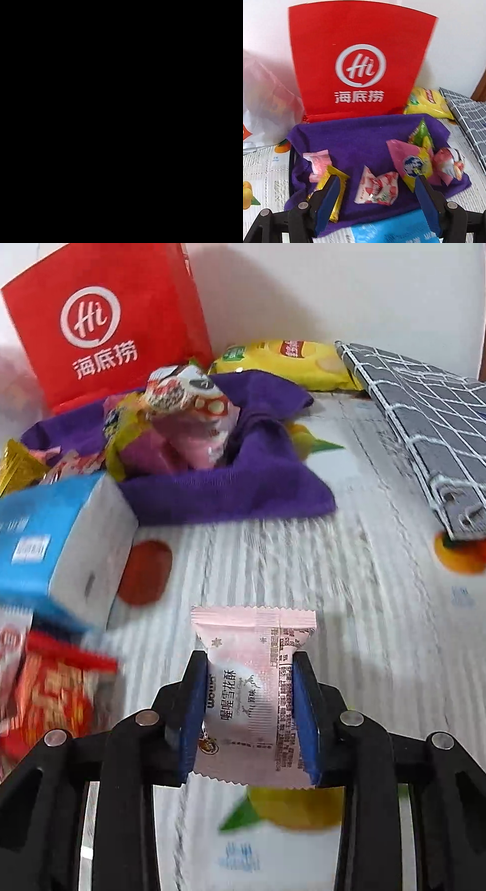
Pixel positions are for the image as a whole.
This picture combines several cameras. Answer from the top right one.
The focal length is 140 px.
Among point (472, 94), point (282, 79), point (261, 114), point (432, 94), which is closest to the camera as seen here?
point (261, 114)

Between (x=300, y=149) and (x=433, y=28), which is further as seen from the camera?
(x=300, y=149)

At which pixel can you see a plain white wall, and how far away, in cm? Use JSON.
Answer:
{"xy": [460, 39], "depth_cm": 32.4}

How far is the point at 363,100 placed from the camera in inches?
11.24

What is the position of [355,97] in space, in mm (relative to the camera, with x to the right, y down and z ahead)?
(-18, -48, 276)

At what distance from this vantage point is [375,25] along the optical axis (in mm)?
178

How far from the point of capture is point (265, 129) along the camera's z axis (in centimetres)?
23.0

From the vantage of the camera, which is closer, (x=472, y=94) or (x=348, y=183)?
(x=348, y=183)

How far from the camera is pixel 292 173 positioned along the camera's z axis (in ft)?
0.697

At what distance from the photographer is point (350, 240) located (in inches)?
6.65

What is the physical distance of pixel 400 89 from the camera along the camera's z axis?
10.96 inches

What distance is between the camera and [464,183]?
21.3 centimetres

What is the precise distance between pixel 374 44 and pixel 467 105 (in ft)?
1.475

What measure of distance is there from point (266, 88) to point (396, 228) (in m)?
0.315

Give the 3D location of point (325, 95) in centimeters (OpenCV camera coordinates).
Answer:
(-7.4, -5.0, 26.1)

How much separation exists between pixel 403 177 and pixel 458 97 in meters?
0.428

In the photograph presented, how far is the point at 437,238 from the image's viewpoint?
12.8 cm
